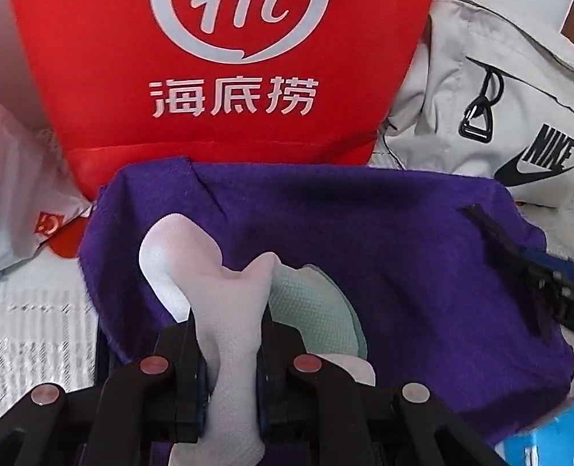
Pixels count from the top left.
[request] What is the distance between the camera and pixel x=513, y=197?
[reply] It's about 31.5 cm away.
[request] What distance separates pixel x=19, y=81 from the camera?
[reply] 20.3 cm from the camera.
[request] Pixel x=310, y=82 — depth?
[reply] Roughly 19.0 cm.
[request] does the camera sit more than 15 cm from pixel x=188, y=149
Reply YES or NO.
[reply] YES.
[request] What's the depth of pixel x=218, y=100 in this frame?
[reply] Looks like 18.8 cm.
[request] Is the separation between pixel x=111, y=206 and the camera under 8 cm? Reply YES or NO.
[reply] NO.
